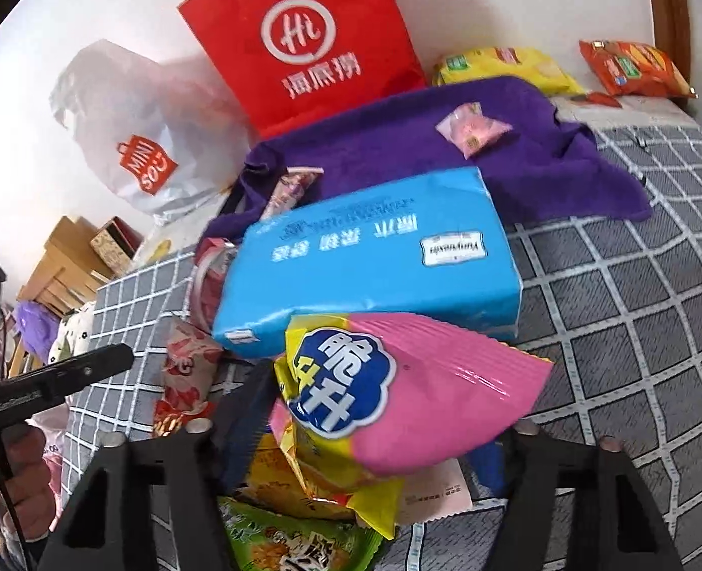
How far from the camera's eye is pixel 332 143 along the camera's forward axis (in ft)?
1.150

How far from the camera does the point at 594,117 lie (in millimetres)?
222

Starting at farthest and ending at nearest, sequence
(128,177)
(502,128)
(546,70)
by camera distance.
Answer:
(128,177)
(546,70)
(502,128)

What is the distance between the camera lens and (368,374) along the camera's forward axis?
0.276ft

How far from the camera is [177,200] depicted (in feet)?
1.346

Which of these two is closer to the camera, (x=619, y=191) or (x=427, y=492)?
(x=427, y=492)

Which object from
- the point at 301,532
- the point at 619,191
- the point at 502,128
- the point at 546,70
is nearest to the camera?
the point at 301,532

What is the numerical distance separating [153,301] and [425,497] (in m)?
0.341

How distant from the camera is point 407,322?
9.7 centimetres

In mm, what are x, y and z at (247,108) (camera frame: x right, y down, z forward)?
(-137, -230, 341)

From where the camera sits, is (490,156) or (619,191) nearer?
(619,191)

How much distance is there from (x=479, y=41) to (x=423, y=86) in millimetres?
153

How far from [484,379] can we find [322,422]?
46mm

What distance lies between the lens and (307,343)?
9.8 centimetres

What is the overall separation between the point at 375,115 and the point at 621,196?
275 mm

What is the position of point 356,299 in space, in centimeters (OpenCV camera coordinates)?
(0.2, 0.6, 13.1)

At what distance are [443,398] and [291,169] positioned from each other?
0.305 metres

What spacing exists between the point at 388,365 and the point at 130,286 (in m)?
0.407

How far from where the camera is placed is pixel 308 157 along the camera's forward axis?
0.354 meters

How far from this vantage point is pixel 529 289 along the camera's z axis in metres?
0.159

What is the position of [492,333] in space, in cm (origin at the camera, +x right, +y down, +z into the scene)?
(6.5, 2.2, 13.3)

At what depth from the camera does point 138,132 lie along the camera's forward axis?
30.4 cm
